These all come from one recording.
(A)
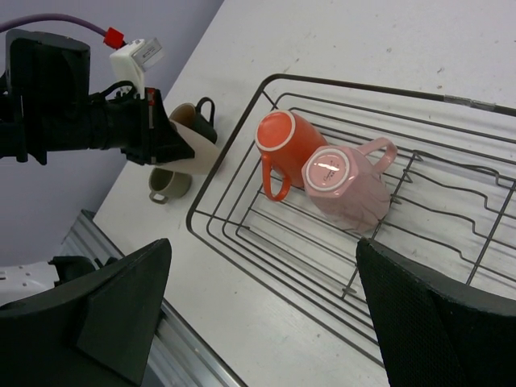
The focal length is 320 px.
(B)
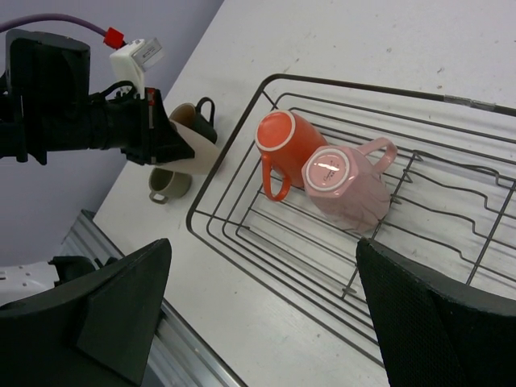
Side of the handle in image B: right.
